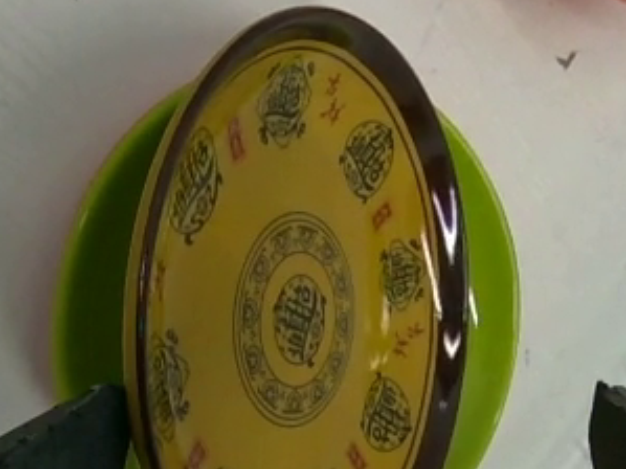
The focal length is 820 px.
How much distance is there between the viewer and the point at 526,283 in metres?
0.304

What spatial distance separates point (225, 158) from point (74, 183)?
0.091 metres

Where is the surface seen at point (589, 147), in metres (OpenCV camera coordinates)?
(0.110, -0.034, 0.318)

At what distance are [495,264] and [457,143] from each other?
43 millimetres

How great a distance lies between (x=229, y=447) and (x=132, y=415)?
0.020m

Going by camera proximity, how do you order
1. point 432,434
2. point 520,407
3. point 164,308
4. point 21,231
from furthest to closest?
1. point 520,407
2. point 21,231
3. point 164,308
4. point 432,434

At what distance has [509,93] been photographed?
0.977 feet

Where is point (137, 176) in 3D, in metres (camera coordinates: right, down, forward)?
(-0.041, -0.013, 0.200)

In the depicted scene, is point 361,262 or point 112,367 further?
point 112,367

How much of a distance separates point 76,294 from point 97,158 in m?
0.050

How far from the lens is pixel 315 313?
13.8cm

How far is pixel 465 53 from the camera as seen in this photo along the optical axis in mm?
288

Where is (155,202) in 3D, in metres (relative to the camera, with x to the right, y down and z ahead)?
(-0.028, -0.006, 0.153)

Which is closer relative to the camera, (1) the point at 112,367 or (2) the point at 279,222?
(2) the point at 279,222

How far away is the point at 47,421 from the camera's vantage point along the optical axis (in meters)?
0.127

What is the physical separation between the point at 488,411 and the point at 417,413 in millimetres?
148

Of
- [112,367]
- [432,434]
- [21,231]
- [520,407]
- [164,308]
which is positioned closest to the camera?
[432,434]

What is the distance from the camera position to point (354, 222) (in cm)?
13.6

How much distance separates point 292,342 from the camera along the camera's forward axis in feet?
0.458

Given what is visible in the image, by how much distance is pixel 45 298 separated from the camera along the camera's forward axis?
0.224 metres

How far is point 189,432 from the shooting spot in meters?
0.144

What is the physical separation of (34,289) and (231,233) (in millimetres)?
97
